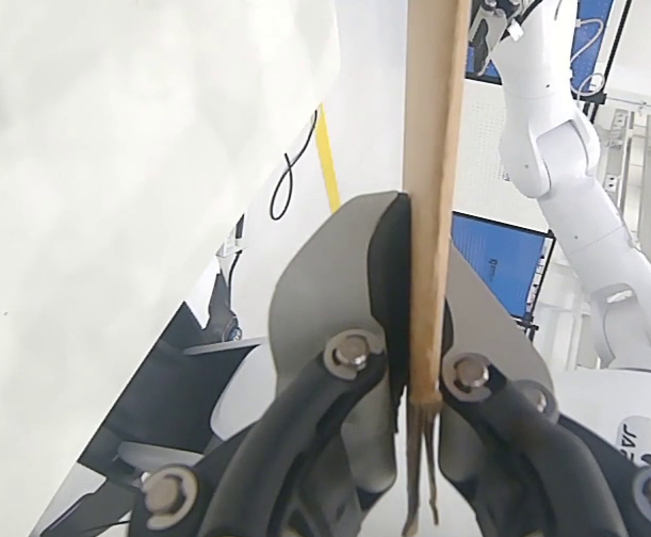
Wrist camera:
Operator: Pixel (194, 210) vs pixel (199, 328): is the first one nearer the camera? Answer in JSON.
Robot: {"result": true}
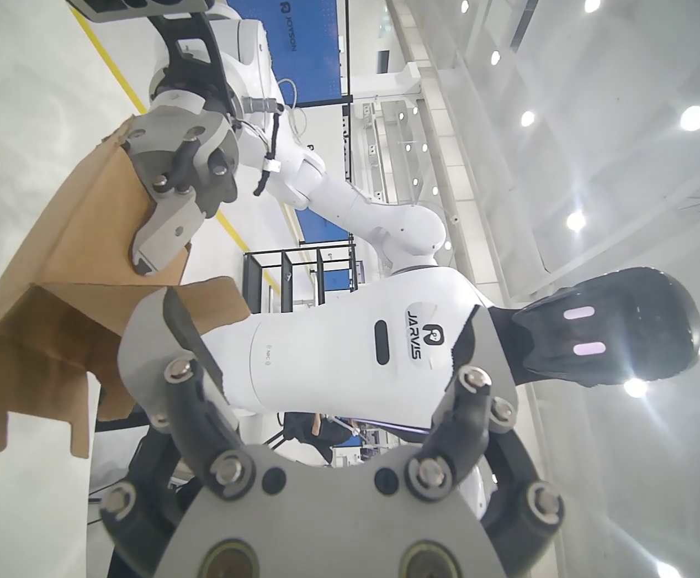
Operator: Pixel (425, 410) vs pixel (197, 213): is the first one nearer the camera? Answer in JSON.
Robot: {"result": false}
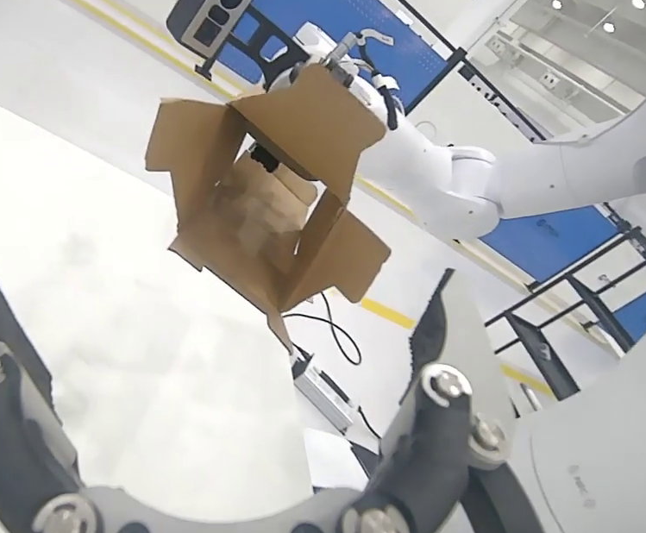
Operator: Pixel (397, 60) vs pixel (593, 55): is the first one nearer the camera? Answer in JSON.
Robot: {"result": true}
